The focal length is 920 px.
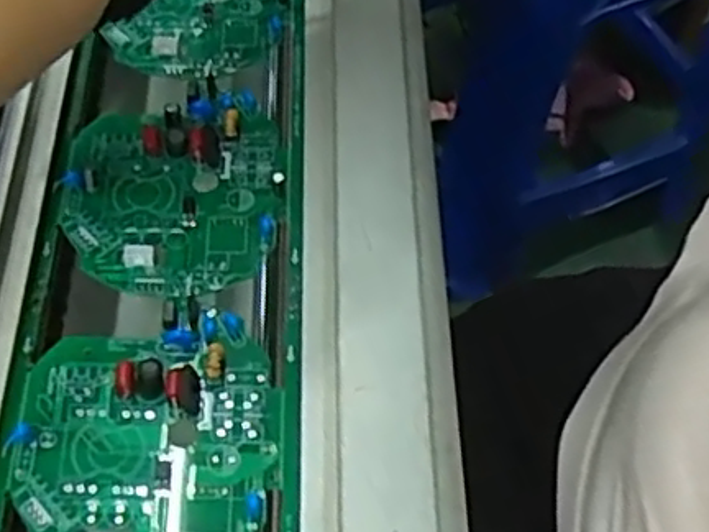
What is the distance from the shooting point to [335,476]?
280mm

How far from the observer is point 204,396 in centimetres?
29.7

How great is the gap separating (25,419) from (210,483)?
2.54 inches

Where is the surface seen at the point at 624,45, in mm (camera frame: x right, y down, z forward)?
(367, -304, 1320)

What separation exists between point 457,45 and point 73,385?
61.8 centimetres

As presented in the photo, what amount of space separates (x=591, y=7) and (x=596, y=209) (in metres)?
0.33

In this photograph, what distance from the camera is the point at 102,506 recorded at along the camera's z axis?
0.900 feet

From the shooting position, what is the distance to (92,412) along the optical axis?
291 mm

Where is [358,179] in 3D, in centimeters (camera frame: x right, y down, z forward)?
(0.1, -3.2, 34.4)

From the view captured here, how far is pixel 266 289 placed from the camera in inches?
12.77

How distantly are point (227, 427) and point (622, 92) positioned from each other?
1.18 meters

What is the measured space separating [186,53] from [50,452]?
0.594ft

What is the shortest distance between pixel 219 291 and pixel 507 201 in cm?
75.8

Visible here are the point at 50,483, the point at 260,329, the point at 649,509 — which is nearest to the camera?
the point at 50,483

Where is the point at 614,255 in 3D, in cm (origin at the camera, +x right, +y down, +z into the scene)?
(34.2, -1.4, 127.5)

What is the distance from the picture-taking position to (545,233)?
1143 mm

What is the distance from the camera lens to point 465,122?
0.91 m

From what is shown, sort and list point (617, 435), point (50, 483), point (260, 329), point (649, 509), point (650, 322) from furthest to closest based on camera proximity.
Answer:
1. point (650, 322)
2. point (617, 435)
3. point (649, 509)
4. point (260, 329)
5. point (50, 483)

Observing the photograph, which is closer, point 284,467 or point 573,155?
point 284,467

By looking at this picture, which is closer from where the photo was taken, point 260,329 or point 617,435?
point 260,329

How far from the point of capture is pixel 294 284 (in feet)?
1.07

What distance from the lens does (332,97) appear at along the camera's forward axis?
36.7 cm

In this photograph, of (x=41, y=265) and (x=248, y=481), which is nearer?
(x=248, y=481)
